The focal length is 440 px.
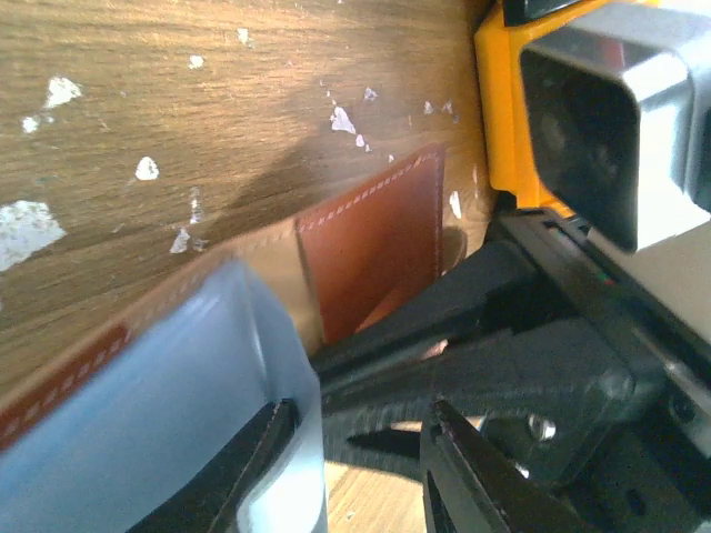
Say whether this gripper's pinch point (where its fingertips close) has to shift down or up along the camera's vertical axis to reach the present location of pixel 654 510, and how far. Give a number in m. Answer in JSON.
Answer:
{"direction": "down", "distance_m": 0.021}

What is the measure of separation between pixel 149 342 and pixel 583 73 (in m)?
0.103

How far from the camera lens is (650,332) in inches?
4.21

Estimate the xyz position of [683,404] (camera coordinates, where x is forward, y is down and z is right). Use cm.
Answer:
(9.5, 2.9, 7.2)

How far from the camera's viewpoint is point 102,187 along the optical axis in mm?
75

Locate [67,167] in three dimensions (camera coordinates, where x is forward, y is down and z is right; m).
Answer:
(0.070, -0.017, -0.046)

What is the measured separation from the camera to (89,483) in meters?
0.080

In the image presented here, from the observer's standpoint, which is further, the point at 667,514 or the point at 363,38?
the point at 363,38

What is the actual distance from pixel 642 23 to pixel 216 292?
0.342ft

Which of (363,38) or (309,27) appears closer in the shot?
(309,27)

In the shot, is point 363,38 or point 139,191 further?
point 363,38

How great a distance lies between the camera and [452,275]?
5.11 inches

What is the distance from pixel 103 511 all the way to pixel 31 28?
3.31 inches

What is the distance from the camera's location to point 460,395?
98 mm

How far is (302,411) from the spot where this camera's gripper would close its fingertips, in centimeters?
1.4

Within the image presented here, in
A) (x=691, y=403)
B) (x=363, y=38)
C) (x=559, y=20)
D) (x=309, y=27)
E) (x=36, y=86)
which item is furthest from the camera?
(x=559, y=20)

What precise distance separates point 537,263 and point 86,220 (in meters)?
0.111

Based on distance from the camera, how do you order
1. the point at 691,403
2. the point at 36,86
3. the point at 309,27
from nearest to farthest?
the point at 36,86 < the point at 691,403 < the point at 309,27

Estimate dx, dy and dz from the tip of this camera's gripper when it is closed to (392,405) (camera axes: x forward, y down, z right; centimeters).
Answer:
(0.6, -0.3, 0.8)

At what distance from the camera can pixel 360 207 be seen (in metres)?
0.134

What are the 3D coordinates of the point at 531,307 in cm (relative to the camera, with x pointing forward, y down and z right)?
(12.7, 1.0, 5.2)

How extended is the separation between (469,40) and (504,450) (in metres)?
0.189

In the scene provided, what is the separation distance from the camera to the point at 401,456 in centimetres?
11.7

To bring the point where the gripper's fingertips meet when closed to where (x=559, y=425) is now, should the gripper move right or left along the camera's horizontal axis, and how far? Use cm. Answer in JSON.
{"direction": "right", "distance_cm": 4.7}

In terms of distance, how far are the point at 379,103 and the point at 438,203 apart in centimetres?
5.2

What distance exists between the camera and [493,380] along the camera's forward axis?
9.9 centimetres

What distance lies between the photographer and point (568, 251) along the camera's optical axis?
13.0 cm
